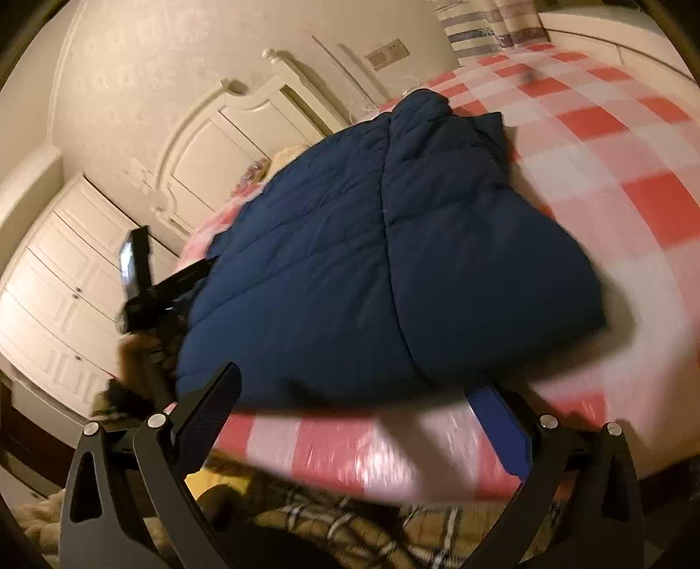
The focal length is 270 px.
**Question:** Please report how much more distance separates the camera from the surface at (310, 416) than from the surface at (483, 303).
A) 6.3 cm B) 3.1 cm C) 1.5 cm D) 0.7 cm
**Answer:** A) 6.3 cm

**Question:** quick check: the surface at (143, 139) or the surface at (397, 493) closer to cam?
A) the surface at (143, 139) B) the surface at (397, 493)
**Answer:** B) the surface at (397, 493)

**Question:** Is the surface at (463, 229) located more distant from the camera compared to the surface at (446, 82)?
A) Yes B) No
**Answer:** B) No

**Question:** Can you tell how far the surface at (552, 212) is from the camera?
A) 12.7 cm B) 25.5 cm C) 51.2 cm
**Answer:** A) 12.7 cm

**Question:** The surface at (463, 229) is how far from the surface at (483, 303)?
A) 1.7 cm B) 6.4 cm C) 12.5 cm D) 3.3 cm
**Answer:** D) 3.3 cm

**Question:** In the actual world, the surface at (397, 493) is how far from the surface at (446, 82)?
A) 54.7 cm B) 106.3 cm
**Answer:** A) 54.7 cm

